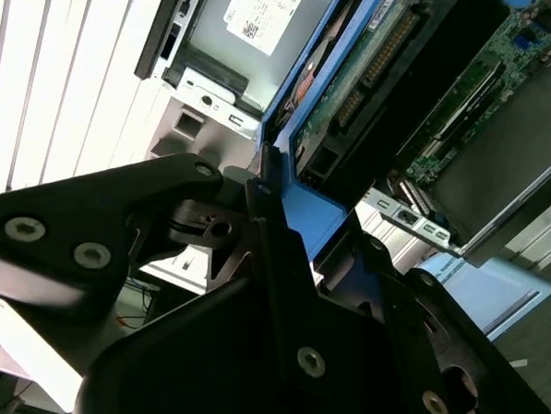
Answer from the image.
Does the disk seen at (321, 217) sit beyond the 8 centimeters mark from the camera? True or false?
true
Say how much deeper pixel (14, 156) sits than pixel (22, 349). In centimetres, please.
about 42.9 centimeters
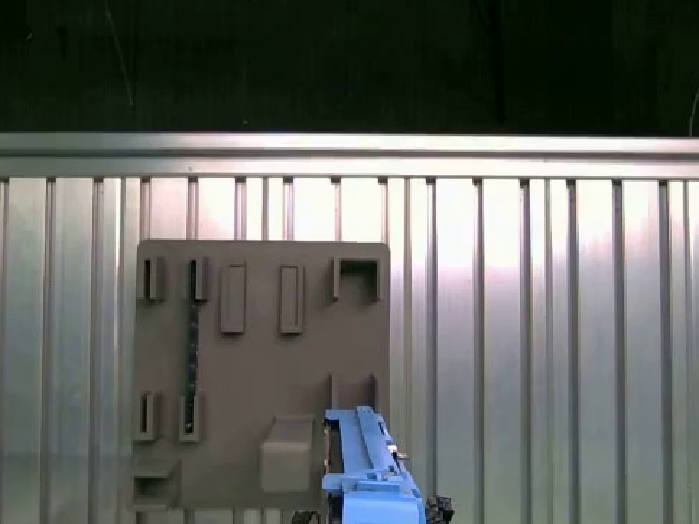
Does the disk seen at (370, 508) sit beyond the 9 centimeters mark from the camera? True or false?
true
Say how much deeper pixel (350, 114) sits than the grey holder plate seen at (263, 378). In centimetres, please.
about 85.6 centimeters
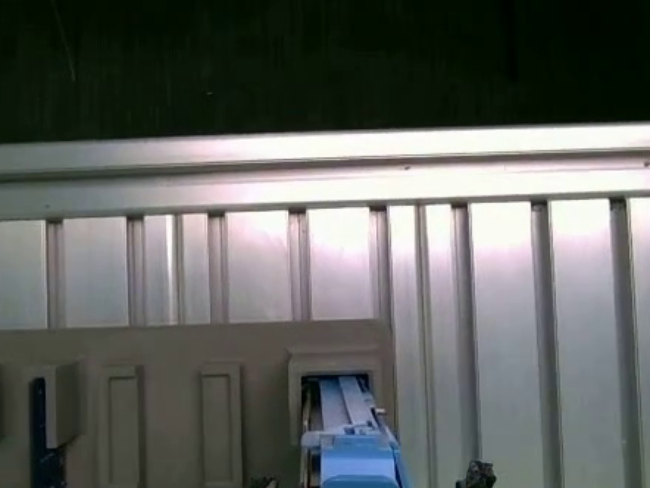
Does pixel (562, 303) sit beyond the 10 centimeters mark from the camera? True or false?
true
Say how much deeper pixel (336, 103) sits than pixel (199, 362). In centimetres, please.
about 83.7 centimeters
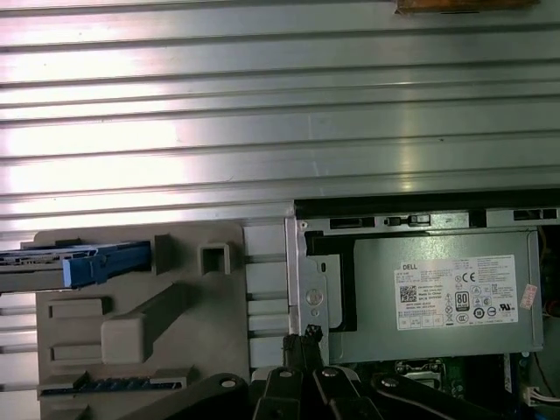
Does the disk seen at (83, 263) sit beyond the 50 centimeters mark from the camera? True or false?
false
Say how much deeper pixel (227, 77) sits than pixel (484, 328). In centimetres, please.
about 15.7 centimeters
